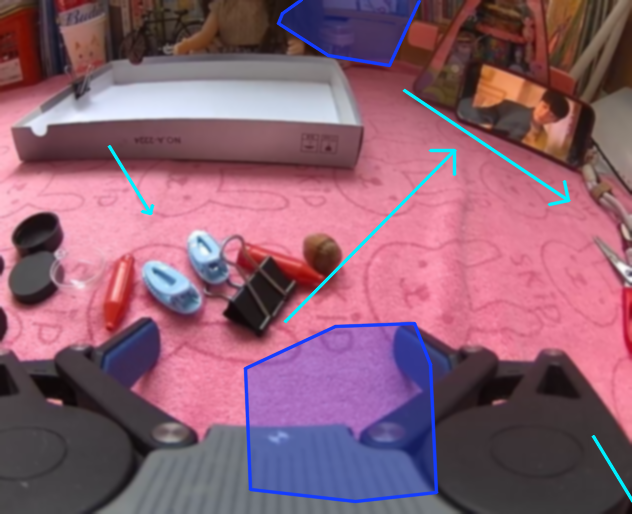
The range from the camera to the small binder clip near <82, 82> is 33.3cm.
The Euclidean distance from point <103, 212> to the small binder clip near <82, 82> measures 24.7cm.
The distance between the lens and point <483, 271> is 21.0cm.
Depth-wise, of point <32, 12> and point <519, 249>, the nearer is point <519, 249>.
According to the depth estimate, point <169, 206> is 22.6cm from the camera.
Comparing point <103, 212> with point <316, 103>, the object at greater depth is point <316, 103>.
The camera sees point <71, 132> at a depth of 24.0cm.
